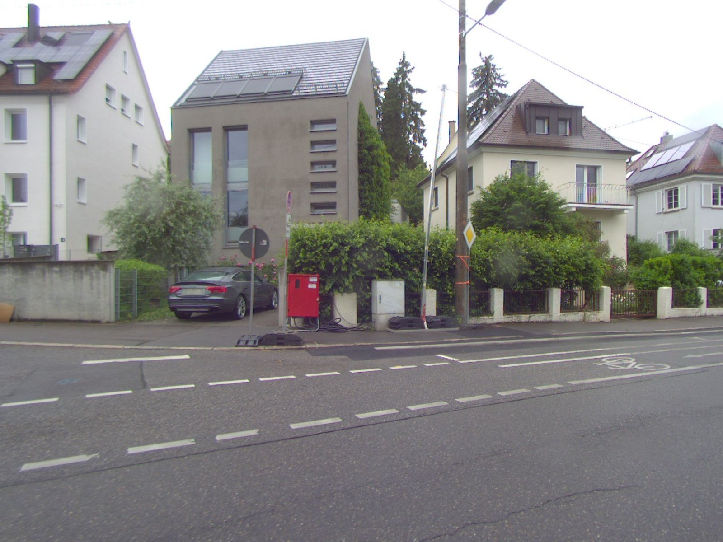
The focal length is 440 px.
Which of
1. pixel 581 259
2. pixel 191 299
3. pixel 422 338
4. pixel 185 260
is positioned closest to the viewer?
pixel 422 338

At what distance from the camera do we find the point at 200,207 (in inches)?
590

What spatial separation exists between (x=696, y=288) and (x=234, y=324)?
18.0 m

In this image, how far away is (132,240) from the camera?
47.9 ft

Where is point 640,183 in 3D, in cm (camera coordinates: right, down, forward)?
(2179, -659, 3431)

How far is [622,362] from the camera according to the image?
756 cm

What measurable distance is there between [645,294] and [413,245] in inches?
440

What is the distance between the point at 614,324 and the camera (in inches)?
530

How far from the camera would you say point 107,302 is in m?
11.4

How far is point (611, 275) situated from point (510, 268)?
14018 millimetres

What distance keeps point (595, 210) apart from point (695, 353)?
58.7ft

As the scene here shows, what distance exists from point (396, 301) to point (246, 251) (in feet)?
13.6

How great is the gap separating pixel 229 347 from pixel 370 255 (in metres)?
4.48

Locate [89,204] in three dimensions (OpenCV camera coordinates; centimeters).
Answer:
(-1429, -337, 2373)

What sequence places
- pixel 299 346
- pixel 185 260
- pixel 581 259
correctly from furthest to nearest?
pixel 185 260 → pixel 581 259 → pixel 299 346

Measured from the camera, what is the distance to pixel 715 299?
61.5 ft

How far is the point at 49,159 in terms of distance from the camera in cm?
2189

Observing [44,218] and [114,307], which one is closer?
[114,307]

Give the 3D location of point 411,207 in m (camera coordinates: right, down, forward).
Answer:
(4.55, -5.52, 39.87)

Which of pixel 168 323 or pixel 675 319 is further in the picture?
pixel 675 319

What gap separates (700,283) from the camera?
58.4 ft

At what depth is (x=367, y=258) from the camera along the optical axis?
11.5 metres

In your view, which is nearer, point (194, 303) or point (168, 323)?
point (168, 323)
